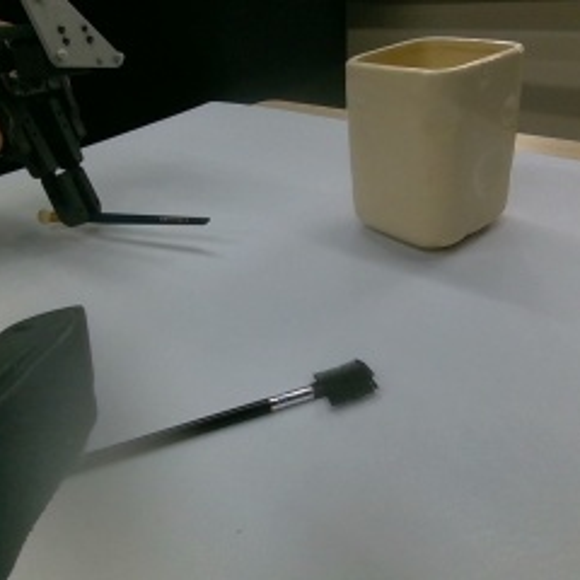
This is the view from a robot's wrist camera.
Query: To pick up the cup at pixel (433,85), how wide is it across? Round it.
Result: approx. 0.10 metres
